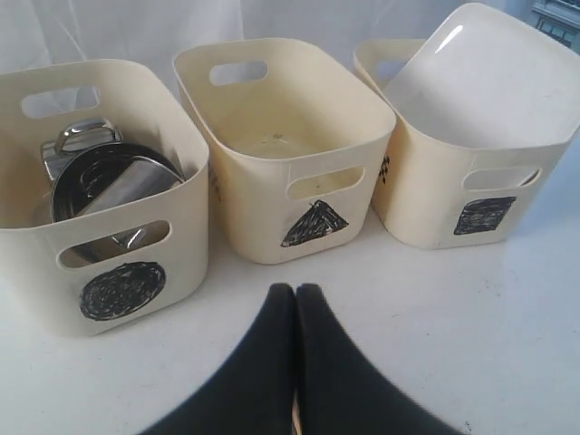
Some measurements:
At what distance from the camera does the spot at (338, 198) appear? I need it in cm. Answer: 42
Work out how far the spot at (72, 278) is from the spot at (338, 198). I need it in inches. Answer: 9
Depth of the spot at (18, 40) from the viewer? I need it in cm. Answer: 56
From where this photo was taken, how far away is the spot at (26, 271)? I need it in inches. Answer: 12
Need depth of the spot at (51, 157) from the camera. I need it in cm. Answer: 45
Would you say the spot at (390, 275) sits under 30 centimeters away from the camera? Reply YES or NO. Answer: NO
